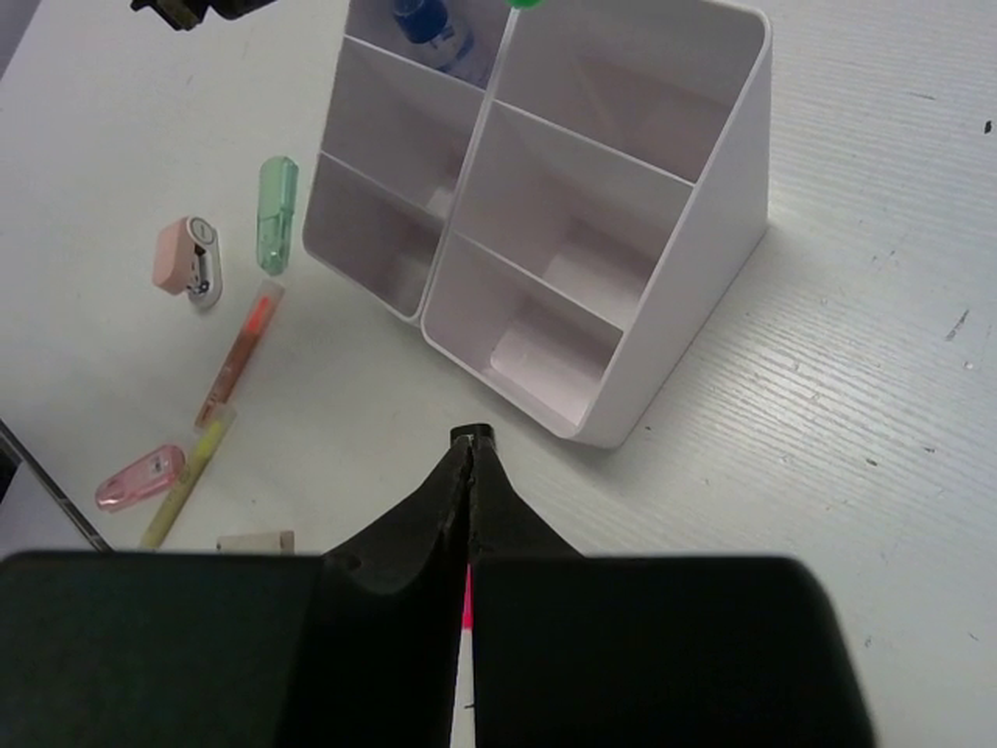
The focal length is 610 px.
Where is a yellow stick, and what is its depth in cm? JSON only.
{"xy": [172, 507], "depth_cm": 42.4}
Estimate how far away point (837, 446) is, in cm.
26.8
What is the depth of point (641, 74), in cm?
24.4
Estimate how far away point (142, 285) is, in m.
0.495
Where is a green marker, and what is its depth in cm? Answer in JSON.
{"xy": [278, 172], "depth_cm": 43.5}
